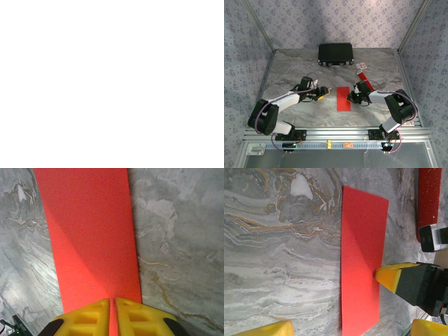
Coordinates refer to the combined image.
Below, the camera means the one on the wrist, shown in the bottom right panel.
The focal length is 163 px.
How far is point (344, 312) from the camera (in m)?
0.209
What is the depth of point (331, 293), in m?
0.186
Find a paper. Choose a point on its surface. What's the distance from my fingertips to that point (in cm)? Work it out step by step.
Where the fingertips would meet: at (351, 329), depth ≈ 9.3 cm
Paper: at (359, 251), depth ≈ 21.3 cm
Forward = object depth - fingertip depth = 21.3 - 9.3 = 12.0 cm
Right of the fingertips ≈ 1.2 cm
Down from the fingertips ≈ -5.7 cm
Straight-line distance = sqrt(forward^2 + right^2 + down^2) = sqrt(12.0^2 + 1.2^2 + (-5.7)^2) = 13.3 cm
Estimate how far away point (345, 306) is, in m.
0.209
